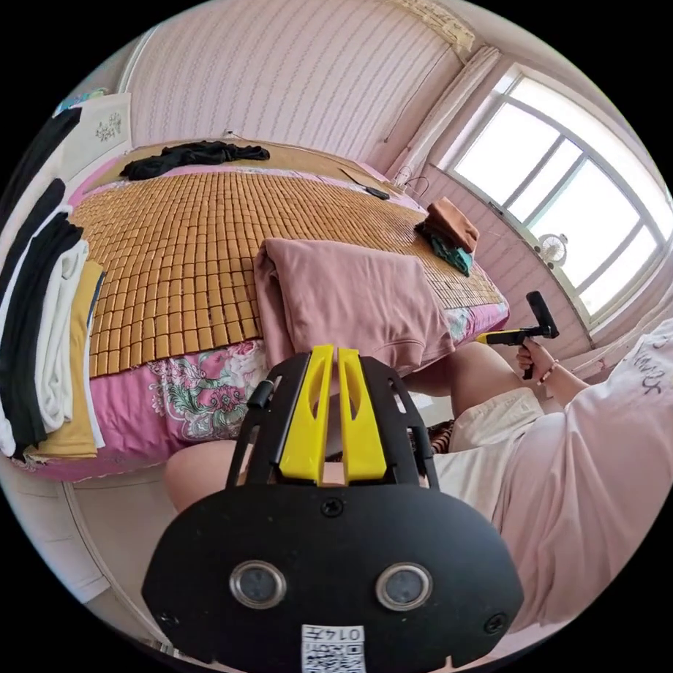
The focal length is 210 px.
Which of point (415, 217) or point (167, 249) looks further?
point (415, 217)

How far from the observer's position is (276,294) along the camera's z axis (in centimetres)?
33.2

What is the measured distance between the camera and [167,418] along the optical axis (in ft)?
0.650

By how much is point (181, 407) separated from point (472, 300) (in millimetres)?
907

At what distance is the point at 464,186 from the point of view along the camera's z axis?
1.315 meters

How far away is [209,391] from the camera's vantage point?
0.235m

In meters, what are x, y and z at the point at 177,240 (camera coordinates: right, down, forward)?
(-0.337, -0.208, 0.335)

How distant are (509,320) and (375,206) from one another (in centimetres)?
136.3

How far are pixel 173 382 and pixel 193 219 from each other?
1.345ft

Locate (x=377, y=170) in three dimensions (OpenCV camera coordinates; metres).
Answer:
(0.413, -1.697, 1.698)

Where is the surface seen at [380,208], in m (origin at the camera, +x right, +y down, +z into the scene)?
(0.210, -0.618, 0.874)

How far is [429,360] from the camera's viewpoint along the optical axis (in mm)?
451

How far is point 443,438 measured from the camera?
0.345 m

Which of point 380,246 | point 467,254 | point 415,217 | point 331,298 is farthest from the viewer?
point 415,217

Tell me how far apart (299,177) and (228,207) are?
1.639 ft

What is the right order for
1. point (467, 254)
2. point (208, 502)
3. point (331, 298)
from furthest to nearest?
point (467, 254), point (331, 298), point (208, 502)

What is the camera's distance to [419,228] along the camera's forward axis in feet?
2.806

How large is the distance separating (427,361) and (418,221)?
93.3 centimetres

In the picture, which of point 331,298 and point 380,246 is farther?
point 380,246

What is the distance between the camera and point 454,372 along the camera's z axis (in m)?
0.467

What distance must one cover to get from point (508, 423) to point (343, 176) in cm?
135.3

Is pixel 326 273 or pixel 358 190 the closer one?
pixel 326 273

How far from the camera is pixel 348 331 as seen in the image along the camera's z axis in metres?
0.344
